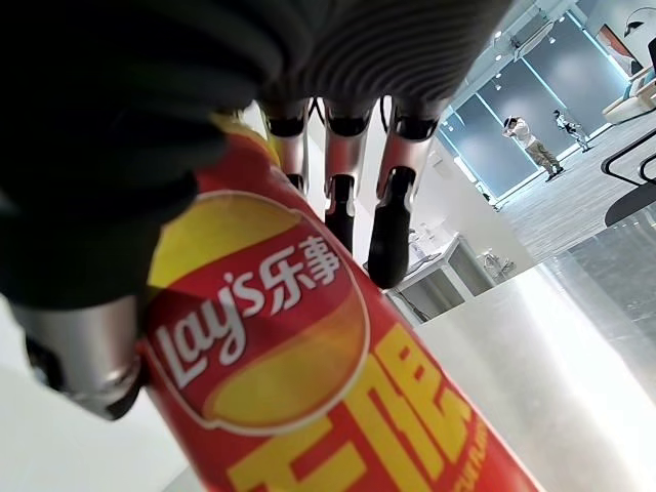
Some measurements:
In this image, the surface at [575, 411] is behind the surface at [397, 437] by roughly 18.6cm.
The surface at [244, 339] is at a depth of 7.0cm.
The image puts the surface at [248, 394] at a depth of 6.6cm.
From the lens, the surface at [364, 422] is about 6.6cm away.
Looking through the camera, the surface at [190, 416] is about 6.8cm away.
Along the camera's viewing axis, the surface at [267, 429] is 6.4cm out.
